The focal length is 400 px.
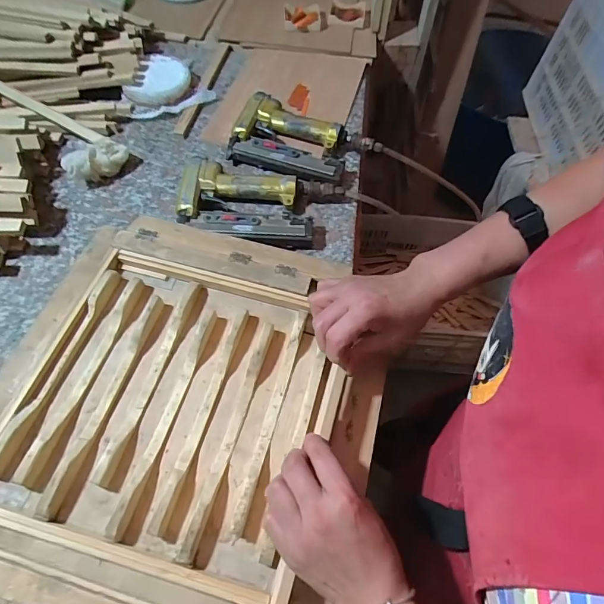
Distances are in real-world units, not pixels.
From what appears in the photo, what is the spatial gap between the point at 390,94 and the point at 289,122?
40.5cm

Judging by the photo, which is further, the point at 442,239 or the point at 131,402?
the point at 442,239

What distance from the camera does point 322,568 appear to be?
29.5 cm

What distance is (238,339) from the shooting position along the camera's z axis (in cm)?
42.4

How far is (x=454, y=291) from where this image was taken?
15.24 inches

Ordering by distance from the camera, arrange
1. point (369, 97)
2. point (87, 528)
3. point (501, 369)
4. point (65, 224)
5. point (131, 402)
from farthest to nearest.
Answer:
point (369, 97)
point (65, 224)
point (131, 402)
point (87, 528)
point (501, 369)

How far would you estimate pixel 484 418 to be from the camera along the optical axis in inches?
8.97

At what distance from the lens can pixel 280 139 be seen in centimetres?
65.9

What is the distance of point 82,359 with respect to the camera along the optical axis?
41.7 centimetres

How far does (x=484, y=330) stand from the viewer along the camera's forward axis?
1090 millimetres

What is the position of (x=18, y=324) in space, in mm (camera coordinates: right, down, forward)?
(-345, 28, 484)

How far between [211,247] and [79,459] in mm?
258

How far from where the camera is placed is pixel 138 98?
675 mm

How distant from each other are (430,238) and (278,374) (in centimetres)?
111.0

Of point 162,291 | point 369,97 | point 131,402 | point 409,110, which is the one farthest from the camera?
point 409,110

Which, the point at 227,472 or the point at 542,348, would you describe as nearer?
the point at 542,348

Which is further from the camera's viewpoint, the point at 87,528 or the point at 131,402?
the point at 131,402

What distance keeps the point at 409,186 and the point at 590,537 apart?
1.14m

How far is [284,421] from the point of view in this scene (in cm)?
39.9

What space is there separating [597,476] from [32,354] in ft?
1.63

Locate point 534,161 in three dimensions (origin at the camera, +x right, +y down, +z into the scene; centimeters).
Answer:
(55.5, -33.6, 94.9)

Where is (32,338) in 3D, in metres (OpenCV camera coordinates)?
(-0.304, 0.041, 0.449)

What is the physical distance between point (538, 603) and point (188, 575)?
25.7 centimetres
